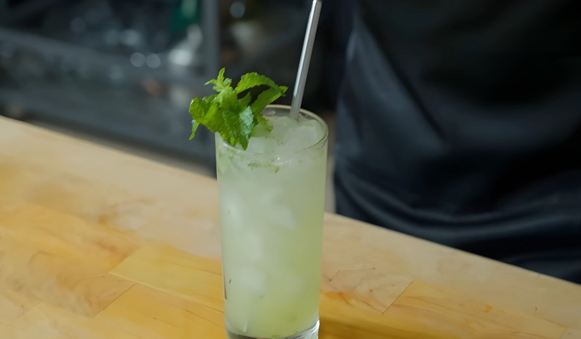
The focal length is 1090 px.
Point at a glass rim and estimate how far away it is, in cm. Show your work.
Position in the image: (301, 150)
Edge pixels: (224, 146), (326, 124)
Size in the image = √((326 − 224)² + (146 − 124)²) = 104 px
True size ≈ 6.7 cm
Distance from the camera = focal length × true size / size in the image = 1090 × 6.7 / 104 = 70.2 cm
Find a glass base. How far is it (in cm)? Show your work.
Position in the image: (298, 336)
Edge pixels: (228, 336), (318, 333)
Size in the image = √((318 − 228)² + (336 − 333)²) = 90 px
True size ≈ 5.9 cm
Distance from the camera = focal length × true size / size in the image = 1090 × 5.9 / 90 = 71.5 cm
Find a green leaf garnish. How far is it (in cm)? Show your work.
Position in the image: (234, 107)
Edge pixels: (192, 126), (285, 86)
Size in the image = √((285 − 192)² + (126 − 86)²) = 101 px
True size ≈ 6.2 cm
Distance from the camera = focal length × true size / size in the image = 1090 × 6.2 / 101 = 66.9 cm
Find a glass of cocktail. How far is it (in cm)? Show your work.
Position in the image: (272, 226)
Edge pixels: (267, 338), (280, 107)
Size in the image = √((280 − 267)² + (338 − 107)²) = 231 px
True size ≈ 14.5 cm
Distance from the camera = focal length × true size / size in the image = 1090 × 14.5 / 231 = 68.4 cm
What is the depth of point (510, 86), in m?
1.01
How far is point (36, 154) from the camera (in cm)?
94.5
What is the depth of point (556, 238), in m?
0.98
